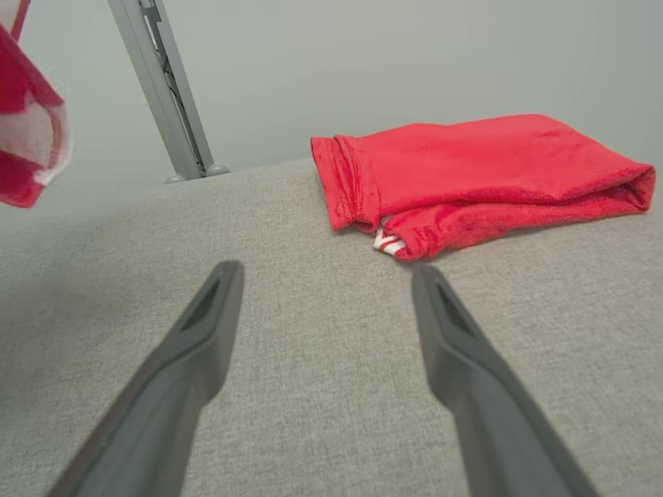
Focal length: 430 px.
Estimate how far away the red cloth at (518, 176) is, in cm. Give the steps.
True size: about 20.8 cm
Opposite edges: (327, 203), (632, 161)
Size in pixels = sqrt((632 - 327)^2 + (203 - 161)^2) = 308 px
Distance from the camera = focal length * true size / size in pixels = 430 * 20.8 / 308 = 29.0 cm
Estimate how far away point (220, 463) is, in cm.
18.0
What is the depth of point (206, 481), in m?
0.175
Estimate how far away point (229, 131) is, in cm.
68.5
